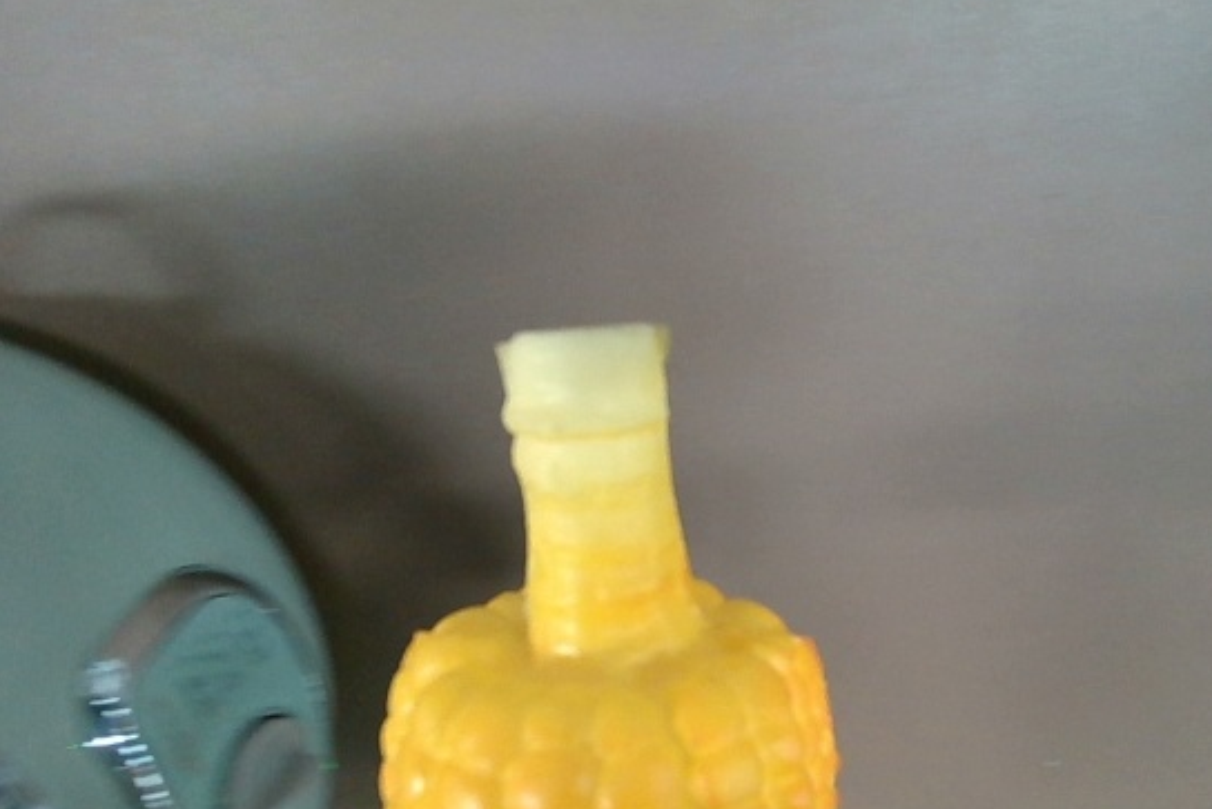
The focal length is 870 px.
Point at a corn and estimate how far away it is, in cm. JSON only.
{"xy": [611, 749], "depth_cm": 8.4}
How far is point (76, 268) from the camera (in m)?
0.28
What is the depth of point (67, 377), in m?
0.27
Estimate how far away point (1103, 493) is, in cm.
30.1
